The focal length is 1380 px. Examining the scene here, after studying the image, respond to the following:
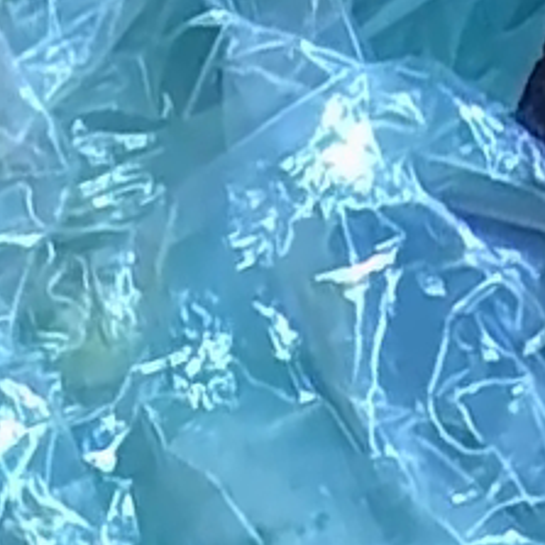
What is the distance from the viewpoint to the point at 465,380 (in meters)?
0.311

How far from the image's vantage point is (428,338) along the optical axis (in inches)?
12.55

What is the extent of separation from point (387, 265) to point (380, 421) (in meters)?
0.039

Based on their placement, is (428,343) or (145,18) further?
(145,18)

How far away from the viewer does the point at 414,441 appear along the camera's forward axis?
306mm

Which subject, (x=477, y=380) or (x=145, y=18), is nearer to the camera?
(x=477, y=380)

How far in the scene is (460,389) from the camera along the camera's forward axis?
0.310 metres

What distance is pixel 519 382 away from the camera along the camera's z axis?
1.016 feet

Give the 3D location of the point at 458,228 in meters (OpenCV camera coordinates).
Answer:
(0.045, -0.011, 0.339)

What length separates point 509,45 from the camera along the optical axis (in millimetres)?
410

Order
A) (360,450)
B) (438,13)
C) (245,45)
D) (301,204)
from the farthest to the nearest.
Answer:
(438,13) → (245,45) → (301,204) → (360,450)

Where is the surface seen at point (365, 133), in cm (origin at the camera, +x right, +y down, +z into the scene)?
(2.3, -3.5, 34.8)

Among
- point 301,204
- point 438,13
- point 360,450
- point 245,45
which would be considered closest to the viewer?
point 360,450

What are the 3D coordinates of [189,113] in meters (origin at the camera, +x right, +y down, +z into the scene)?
(-0.023, -0.045, 0.387)

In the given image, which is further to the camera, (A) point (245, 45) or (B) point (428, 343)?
(A) point (245, 45)

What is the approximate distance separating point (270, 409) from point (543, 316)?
0.070 metres

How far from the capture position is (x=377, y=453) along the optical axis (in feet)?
1.000

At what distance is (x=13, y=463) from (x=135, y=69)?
146mm

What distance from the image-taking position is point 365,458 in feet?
1.000

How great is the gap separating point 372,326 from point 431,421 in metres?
0.026

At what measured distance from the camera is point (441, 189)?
0.343 m

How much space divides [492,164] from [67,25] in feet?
0.471

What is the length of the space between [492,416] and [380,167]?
0.238 ft
